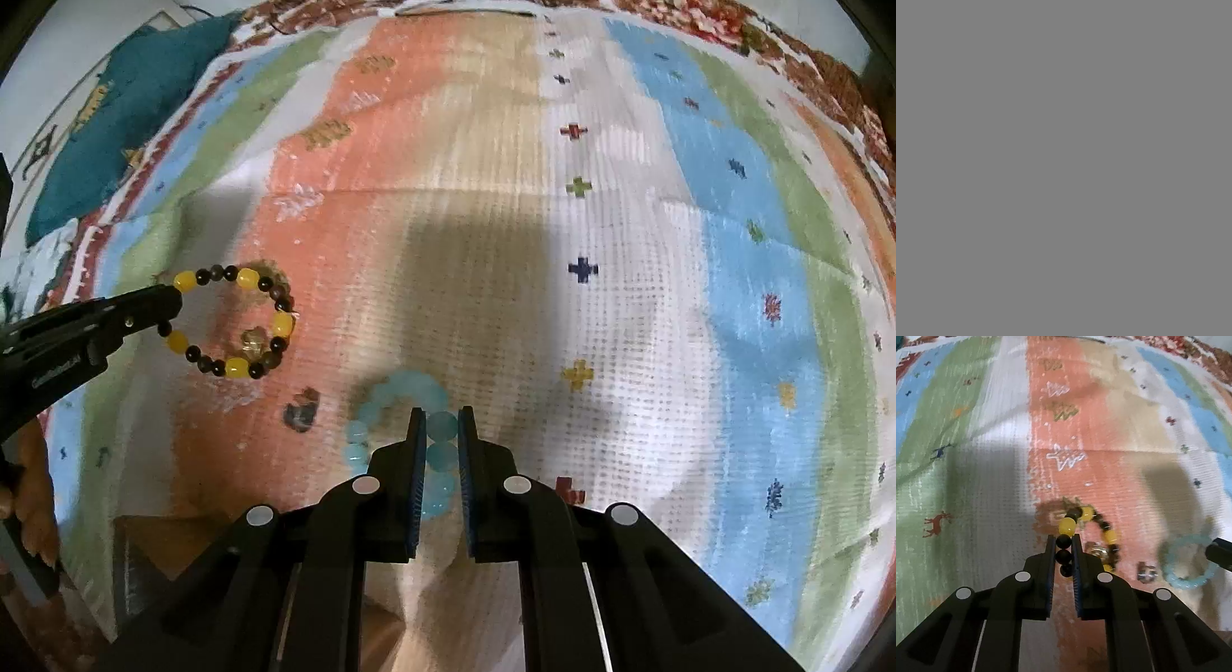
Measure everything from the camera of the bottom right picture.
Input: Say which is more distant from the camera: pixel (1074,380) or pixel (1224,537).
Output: Pixel (1074,380).
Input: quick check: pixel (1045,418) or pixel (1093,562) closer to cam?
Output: Pixel (1093,562).
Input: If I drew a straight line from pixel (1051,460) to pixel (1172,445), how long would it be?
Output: 19.0 centimetres.
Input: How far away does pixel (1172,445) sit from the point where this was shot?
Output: 24.7 centimetres.
